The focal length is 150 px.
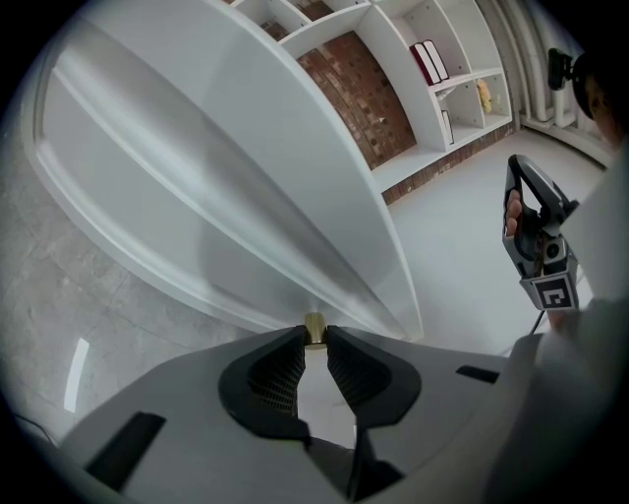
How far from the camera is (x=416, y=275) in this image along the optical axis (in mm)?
643

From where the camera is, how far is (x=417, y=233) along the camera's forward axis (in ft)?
2.462

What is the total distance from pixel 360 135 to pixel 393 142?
0.721 ft

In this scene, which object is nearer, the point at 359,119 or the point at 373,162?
the point at 359,119

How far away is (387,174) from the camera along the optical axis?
2.199ft

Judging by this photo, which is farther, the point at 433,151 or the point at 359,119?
the point at 359,119

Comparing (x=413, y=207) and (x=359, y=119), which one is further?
(x=413, y=207)

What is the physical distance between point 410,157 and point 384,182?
0.747 ft

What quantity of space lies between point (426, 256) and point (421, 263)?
48 millimetres

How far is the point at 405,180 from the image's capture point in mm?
887

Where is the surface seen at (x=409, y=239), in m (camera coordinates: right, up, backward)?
(0.540, 0.071, -0.764)

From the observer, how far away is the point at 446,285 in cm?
52.4

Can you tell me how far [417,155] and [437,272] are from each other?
0.607 meters

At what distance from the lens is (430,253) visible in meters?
0.646

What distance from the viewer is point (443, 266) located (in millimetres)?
573

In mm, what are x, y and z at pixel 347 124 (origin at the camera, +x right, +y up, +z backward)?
(180, 707, -662)

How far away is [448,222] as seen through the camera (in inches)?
25.62
